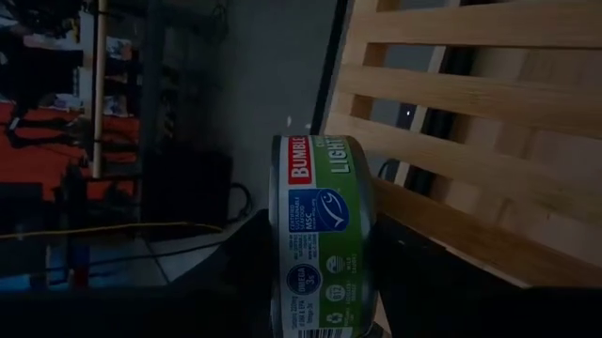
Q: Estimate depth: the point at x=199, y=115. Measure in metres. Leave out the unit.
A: 2.31
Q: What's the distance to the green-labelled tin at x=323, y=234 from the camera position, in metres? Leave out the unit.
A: 0.09
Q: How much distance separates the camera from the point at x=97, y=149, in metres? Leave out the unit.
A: 2.26
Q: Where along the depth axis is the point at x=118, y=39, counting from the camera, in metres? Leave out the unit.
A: 2.17
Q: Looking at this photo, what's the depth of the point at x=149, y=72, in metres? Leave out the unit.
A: 2.30
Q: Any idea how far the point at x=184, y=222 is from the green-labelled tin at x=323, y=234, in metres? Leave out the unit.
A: 2.19
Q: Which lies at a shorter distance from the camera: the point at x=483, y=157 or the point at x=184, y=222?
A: point at x=483, y=157
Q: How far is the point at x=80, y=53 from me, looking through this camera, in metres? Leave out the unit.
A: 2.12
